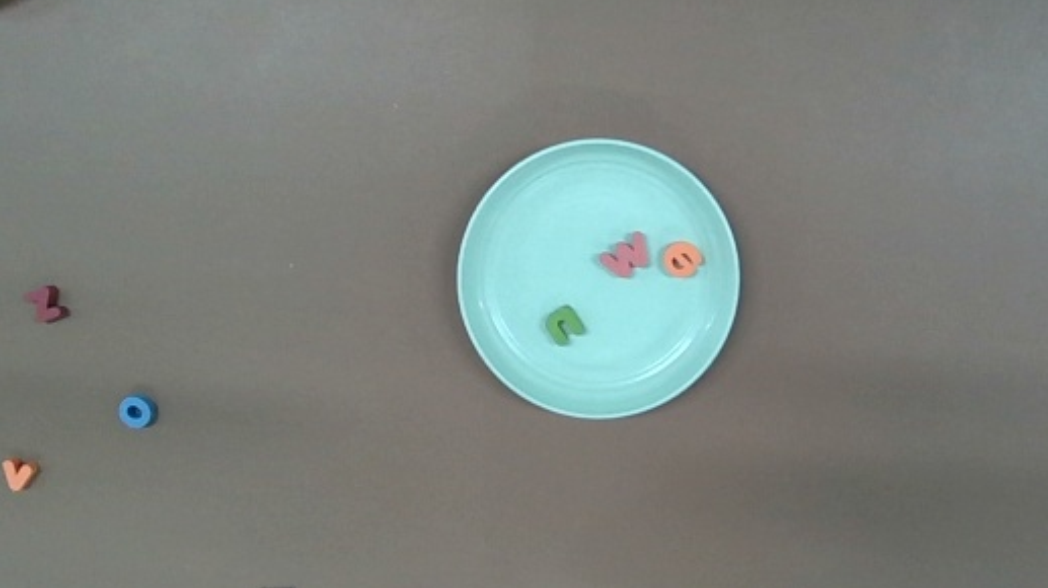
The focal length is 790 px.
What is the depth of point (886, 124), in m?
0.548
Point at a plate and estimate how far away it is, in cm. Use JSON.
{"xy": [647, 329], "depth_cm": 57.6}
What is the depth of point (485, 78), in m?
0.548
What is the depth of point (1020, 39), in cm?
53.4
